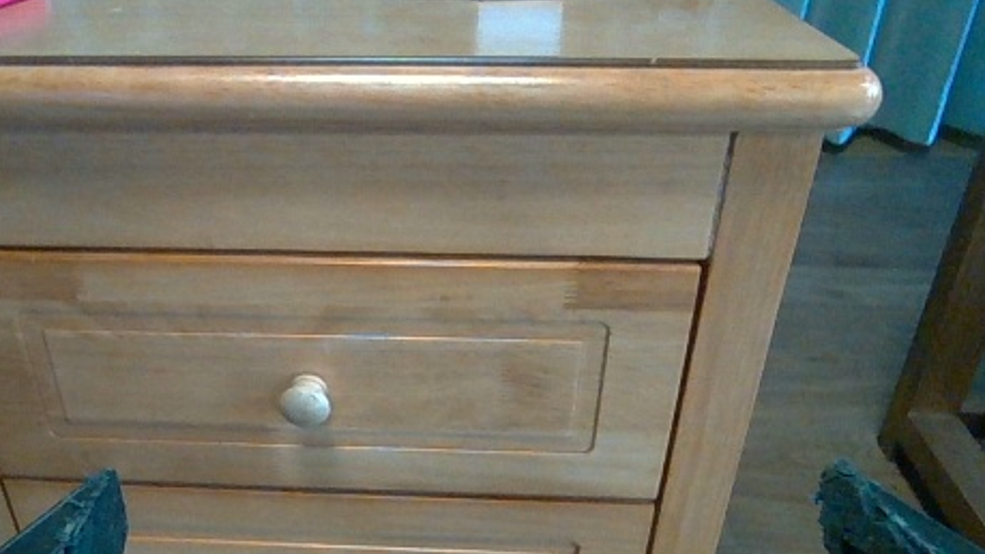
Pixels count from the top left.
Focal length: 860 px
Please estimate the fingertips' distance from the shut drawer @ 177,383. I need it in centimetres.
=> 36.4 cm
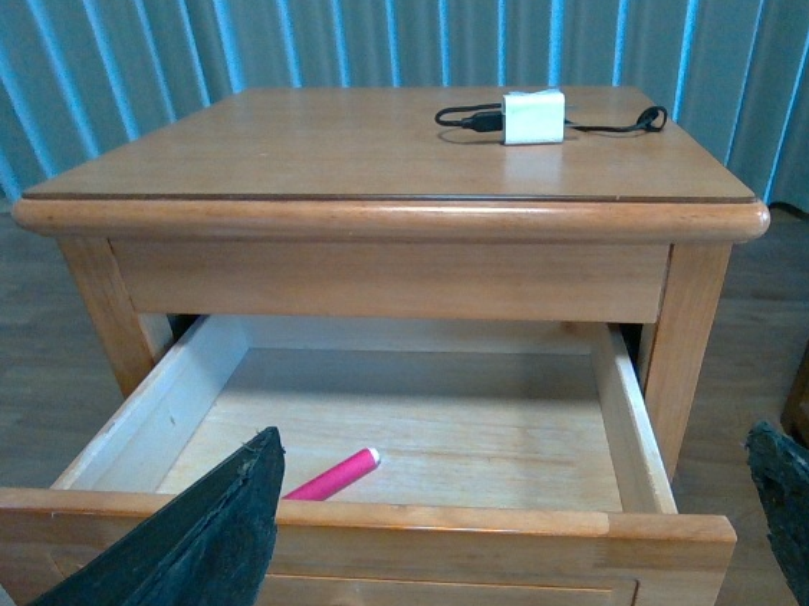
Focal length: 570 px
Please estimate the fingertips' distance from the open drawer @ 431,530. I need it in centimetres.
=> 16.4 cm
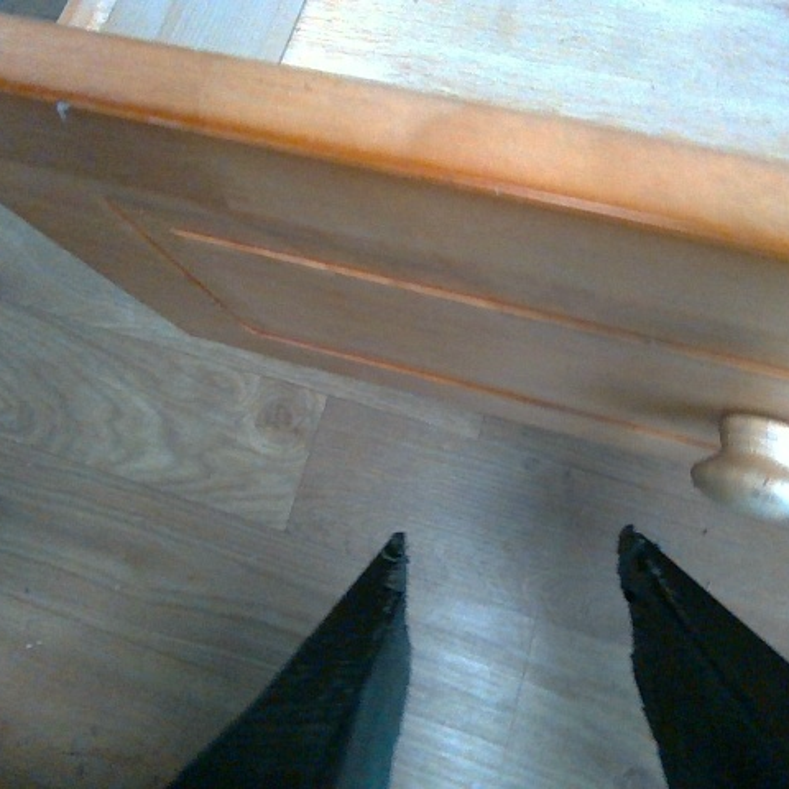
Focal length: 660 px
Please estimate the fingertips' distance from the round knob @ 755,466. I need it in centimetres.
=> 7.2 cm
